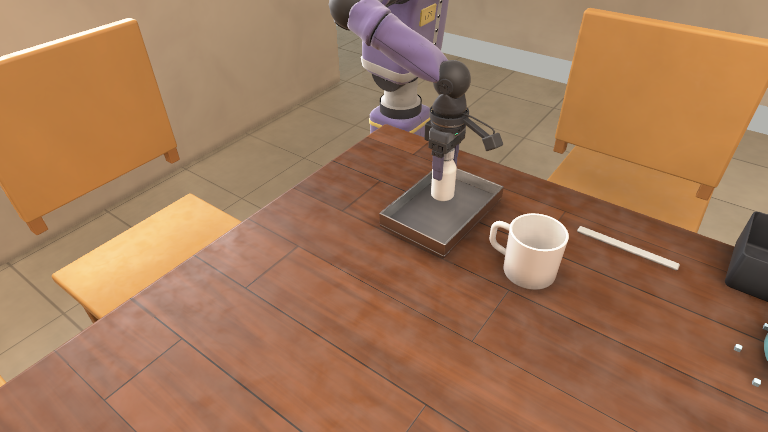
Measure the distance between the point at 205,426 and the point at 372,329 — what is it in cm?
27.2

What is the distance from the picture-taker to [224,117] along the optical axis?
8.675 feet

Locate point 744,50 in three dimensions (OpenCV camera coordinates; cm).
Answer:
(76.4, -35.1, 106.1)

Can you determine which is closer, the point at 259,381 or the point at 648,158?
the point at 259,381

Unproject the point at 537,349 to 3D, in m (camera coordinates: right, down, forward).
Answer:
(0.233, 0.203, 0.760)

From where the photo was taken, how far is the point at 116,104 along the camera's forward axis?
1.240 meters

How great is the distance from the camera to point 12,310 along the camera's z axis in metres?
1.832

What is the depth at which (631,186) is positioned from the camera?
156.1cm

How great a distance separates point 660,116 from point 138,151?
4.398ft

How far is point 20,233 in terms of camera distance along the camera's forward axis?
6.646 feet

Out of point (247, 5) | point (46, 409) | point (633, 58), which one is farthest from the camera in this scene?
point (247, 5)

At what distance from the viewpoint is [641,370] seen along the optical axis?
730 mm

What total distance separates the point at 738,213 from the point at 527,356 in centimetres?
198.8

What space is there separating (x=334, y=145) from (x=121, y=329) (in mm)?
1972

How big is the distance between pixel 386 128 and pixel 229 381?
76.0cm

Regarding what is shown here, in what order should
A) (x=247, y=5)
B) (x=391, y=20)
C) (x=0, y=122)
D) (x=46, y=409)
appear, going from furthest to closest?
(x=247, y=5)
(x=0, y=122)
(x=391, y=20)
(x=46, y=409)

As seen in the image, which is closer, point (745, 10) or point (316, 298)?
point (316, 298)

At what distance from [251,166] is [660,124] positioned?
6.163 feet

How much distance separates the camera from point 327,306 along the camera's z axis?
83.1cm

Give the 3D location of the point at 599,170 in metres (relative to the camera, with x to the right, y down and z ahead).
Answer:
(0.702, -0.148, 1.631)

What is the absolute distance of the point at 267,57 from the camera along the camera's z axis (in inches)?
107.46

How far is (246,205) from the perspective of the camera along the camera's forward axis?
2.293 metres
